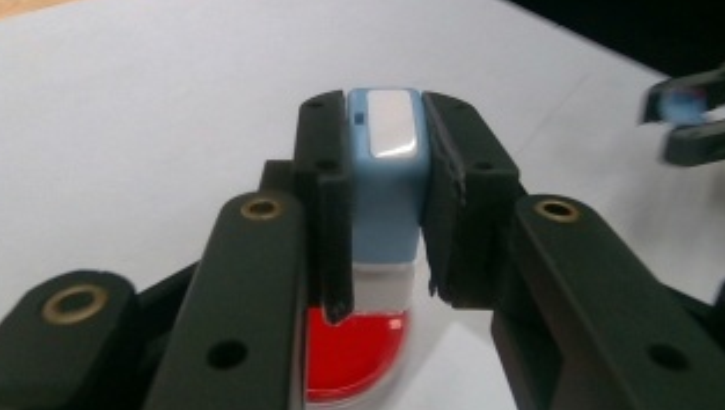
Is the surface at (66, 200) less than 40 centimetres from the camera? Yes
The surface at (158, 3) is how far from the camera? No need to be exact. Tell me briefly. Looks like 35 centimetres.
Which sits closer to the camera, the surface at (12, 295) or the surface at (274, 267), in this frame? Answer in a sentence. The surface at (274, 267) is in front.
